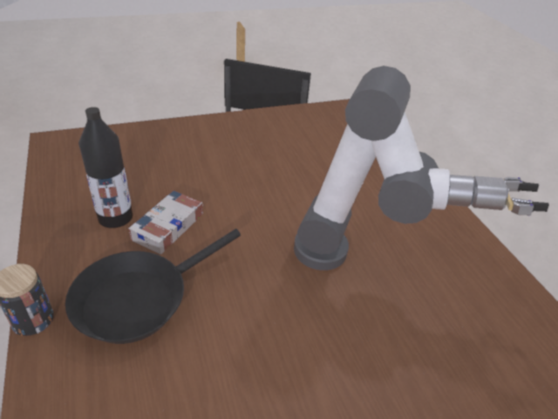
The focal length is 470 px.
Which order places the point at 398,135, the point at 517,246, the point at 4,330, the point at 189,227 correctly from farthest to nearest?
the point at 517,246 > the point at 4,330 > the point at 189,227 > the point at 398,135

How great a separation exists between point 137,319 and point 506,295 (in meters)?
0.843

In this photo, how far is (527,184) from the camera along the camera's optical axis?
0.913m

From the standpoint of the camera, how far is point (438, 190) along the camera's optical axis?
0.886 m

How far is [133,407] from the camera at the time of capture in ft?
2.798

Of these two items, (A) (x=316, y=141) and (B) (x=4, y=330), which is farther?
(B) (x=4, y=330)

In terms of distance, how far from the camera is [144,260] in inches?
42.63

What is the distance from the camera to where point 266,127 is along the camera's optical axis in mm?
1617

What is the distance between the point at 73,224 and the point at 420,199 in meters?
0.850

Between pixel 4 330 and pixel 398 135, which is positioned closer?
pixel 398 135

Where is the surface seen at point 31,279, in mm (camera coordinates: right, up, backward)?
(-466, -132, -887)

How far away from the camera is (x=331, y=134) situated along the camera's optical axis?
160.6 centimetres

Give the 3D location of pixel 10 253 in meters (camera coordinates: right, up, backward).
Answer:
(-1.338, -0.220, -2.351)

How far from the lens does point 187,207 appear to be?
1214 mm

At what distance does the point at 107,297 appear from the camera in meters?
1.028

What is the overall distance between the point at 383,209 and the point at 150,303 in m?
0.534

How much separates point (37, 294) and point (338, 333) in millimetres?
607
